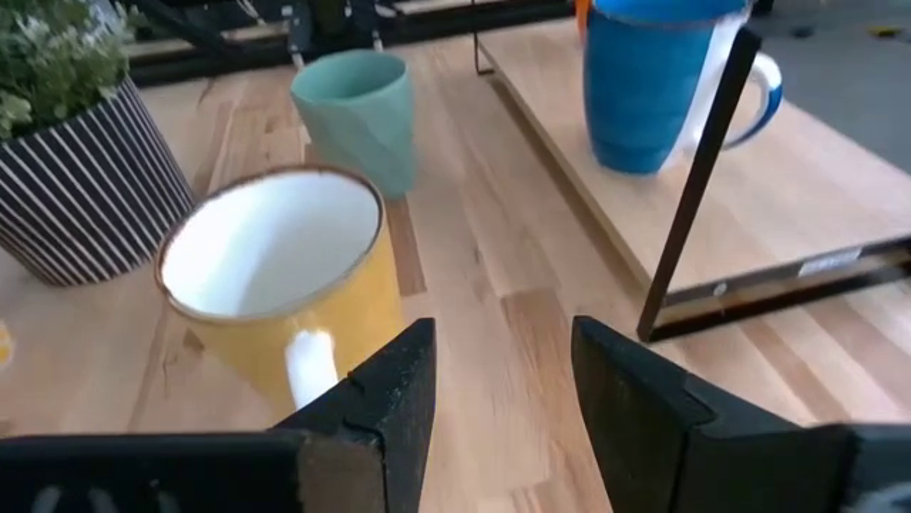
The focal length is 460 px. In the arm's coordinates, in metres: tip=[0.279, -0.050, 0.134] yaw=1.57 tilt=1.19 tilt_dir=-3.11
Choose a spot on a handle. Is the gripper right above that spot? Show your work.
Handle: at (308, 358)
Spot straight below the gripper: below the image
Gap right in the image ≈ -0.068 m
Gap up in the image ≈ 0.025 m
Image right, in the arm's axes = (cos(yaw), sin(yaw)) = (cos(1.57), sin(1.57)) = (0.001, 1.000)
Image up, in the arm's axes = (-sin(yaw), cos(yaw)) = (-1.000, 0.001)
Move = gap right × image right + gap up × image up = -0.068 × (0.001, 1.000) + 0.025 × (-1.000, 0.001) = (-0.025, -0.068) m
Goal = tip + move = (0.279, -0.050) + (-0.025, -0.068) = (0.254, -0.118) m
Distance to move = √((-0.025)² + (-0.068)²) = 0.072 m
Lined up (within 0.02 m)? 0.072 ≥ 0.02, so no
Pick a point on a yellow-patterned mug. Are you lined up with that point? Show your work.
Yellow-patterned mug: at (276, 264)
Spot straight below the gripper: below the image
Gap right in the image ≈ -0.114 m
Gap up in the image ≈ 0.104 m
Image right, in the arm's axes = (cos(yaw), sin(yaw)) = (cos(1.57), sin(1.57)) = (0.001, 1.000)
Image up, in the arm's axes = (-sin(yaw), cos(yaw)) = (-1.000, 0.001)
Move = gap right × image right + gap up × image up = -0.114 × (0.001, 1.000) + 0.104 × (-1.000, 0.001) = (-0.104, -0.114) m
Goal = tip + move = (0.279, -0.050) + (-0.104, -0.114) = (0.175, -0.164) m
Distance to move = √((-0.104)² + (-0.114)²) = 0.154 m
Lined up (within 0.02 m)? 0.154 ≥ 0.02, so no
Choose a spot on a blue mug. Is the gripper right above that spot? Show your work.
Blue mug: at (659, 42)
Spot straight below the gripper: below the image
Gap right in the image ≈ 0.090 m
Gap up in the image ≈ 0.185 m
Image right, in the arm's axes = (cos(yaw), sin(yaw)) = (cos(1.57), sin(1.57)) = (0.001, 1.000)
Image up, in the arm's axes = (-sin(yaw), cos(yaw)) = (-1.000, 0.001)
Move = gap right × image right + gap up × image up = 0.090 × (0.001, 1.000) + 0.185 × (-1.000, 0.001) = (-0.185, 0.090) m
Goal = tip + move = (0.279, -0.050) + (-0.185, 0.090) = (0.094, 0.040) m
Distance to move = √((-0.185)² + 0.090²) = 0.206 m
Lined up (within 0.02 m)? 0.206 ≥ 0.02, so no
